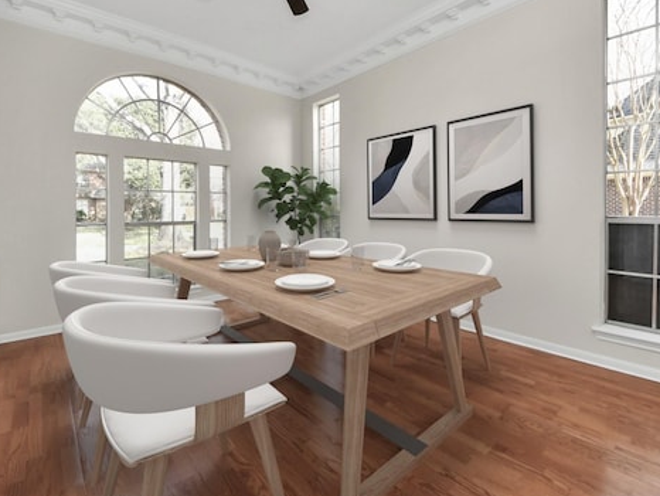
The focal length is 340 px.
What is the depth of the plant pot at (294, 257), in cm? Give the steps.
Edges: (277, 258), (308, 258)
True size ≈ 19.6 cm
Apparent size = 308 - 277 = 31 px
Depth = focal length · true size / apparent size = 340 · 19.6 / 31 = 215.0 cm
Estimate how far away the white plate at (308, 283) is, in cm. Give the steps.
Edges: (274, 283), (335, 283)
True size ≈ 27.6 cm
Apparent size = 335 - 274 = 61 px
Depth = focal length · true size / apparent size = 340 · 27.6 / 61 = 153.8 cm
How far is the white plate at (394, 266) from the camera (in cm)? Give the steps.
Edges: (372, 265), (422, 267)
True size ≈ 30.4 cm
Apparent size = √((422 - 372)² + (267 - 265)²) = 50 px
Depth = focal length · true size / apparent size = 340 · 30.4 / 50 = 206.7 cm
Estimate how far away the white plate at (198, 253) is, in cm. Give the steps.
Edges: (181, 255), (219, 253)
True size ≈ 29.6 cm
Apparent size = √((219 - 181)² + (255 - 253)²) = 38 px
Depth = focal length · true size / apparent size = 340 · 29.6 / 38 = 264.8 cm
